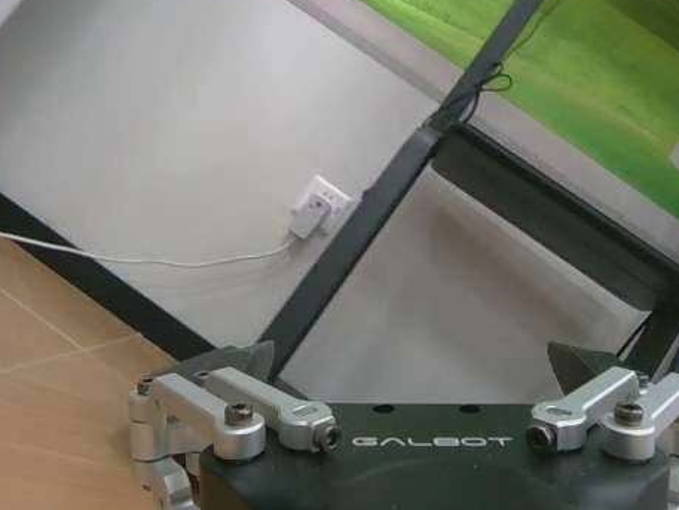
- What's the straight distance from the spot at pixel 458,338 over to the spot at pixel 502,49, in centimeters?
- 54.0 cm.
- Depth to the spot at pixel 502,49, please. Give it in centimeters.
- 100.0 cm.
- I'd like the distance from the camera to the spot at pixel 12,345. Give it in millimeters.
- 762 mm.
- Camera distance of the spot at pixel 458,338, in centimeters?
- 110.9 cm.
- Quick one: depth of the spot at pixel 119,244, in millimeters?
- 1134 mm.
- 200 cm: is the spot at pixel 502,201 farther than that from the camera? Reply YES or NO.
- NO.
